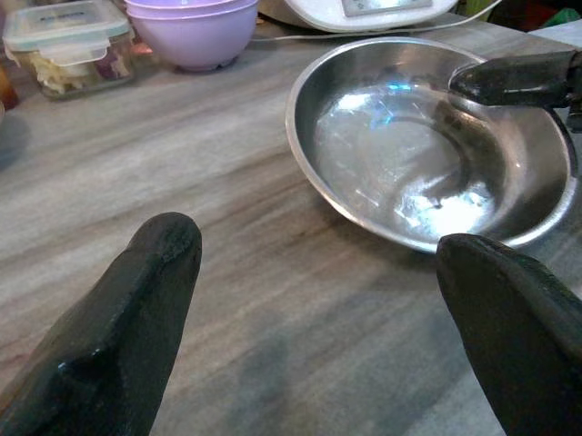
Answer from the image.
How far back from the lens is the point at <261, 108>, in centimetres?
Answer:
32
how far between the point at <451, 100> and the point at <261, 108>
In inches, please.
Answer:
6
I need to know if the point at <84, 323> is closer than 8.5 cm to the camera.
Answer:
yes
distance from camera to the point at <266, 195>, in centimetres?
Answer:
23
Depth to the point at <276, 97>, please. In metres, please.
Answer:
0.34
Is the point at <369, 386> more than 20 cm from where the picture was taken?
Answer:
no
